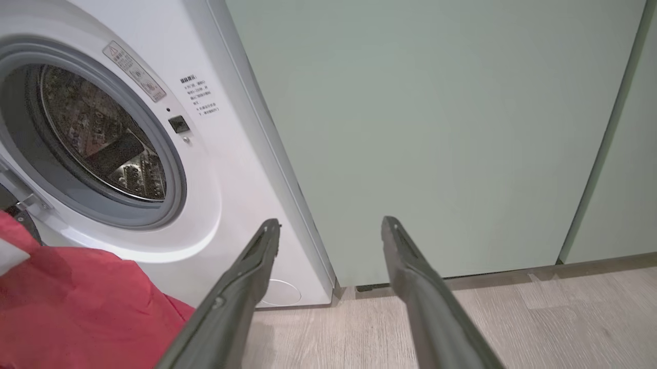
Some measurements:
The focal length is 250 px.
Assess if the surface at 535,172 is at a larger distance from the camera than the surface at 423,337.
Yes
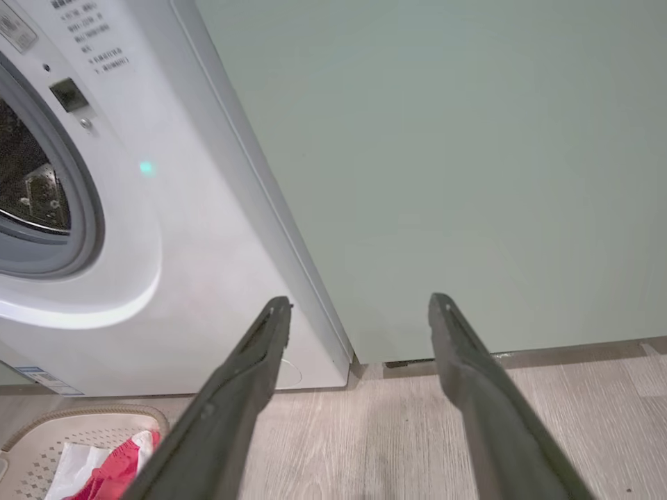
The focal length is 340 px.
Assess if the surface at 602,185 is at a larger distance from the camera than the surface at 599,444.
No
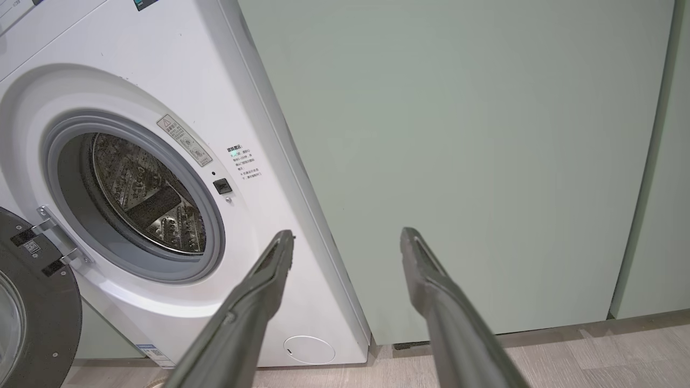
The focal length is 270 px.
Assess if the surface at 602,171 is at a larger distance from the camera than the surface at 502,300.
No
